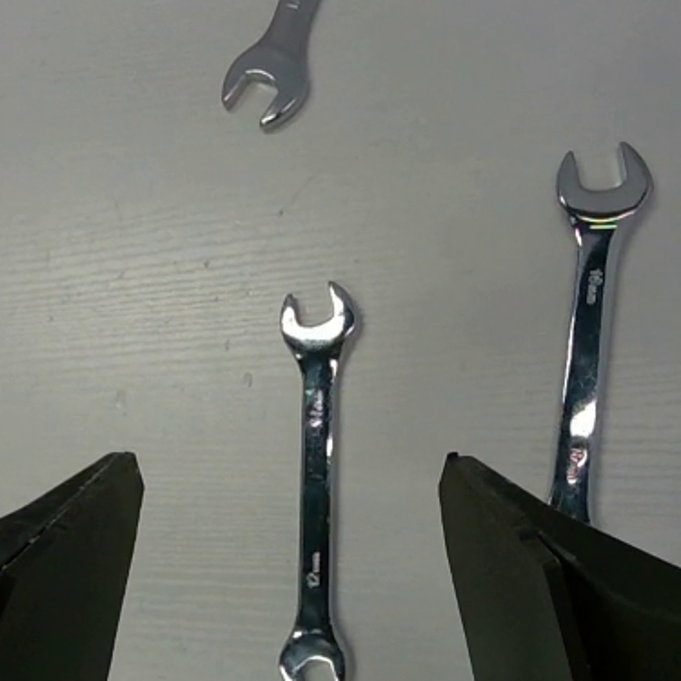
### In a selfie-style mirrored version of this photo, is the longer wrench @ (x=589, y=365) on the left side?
yes

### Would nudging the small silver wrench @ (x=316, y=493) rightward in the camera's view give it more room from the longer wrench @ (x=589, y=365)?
no

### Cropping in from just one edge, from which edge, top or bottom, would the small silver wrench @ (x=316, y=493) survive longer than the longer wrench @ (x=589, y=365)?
top

